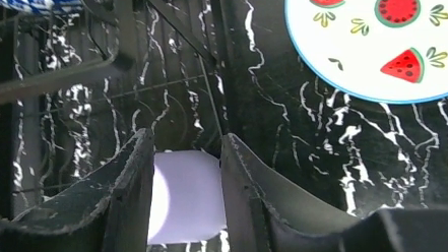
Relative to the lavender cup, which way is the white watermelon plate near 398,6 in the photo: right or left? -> Right
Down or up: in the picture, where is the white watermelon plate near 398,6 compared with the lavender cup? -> Up
